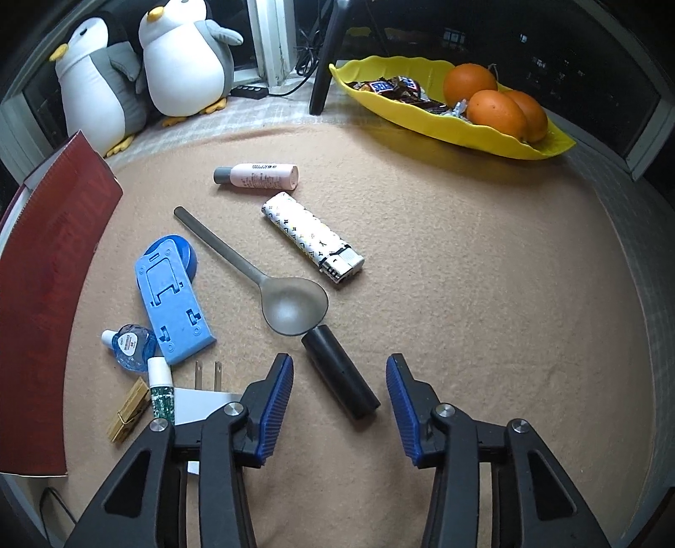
Query: Who is nearer to the camera, the pink bottle @ x=257, y=176 or the green tube @ x=161, y=392? Answer in JSON.
Result: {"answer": "green tube"}
Query: Quick one: depth of the black cylinder @ x=340, y=373 (centimeters)? Answer in JSON.
Result: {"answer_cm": 12.4}
Query: Tell me which of the blue phone stand @ x=173, y=304 and pixel x=194, y=96 sits nearer to the lens. Answer in JSON.
Result: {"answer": "blue phone stand @ x=173, y=304"}
Query: How much farther away does the grey spoon @ x=270, y=283 sit than the white plug @ x=203, y=401 (centimeters)? Answer in JSON.
Result: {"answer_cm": 4.1}
Query: Which one's nearer, the yellow dish @ x=464, y=131 or the eye-drop bottle @ x=129, y=346? Answer in JSON.
Result: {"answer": "eye-drop bottle"}
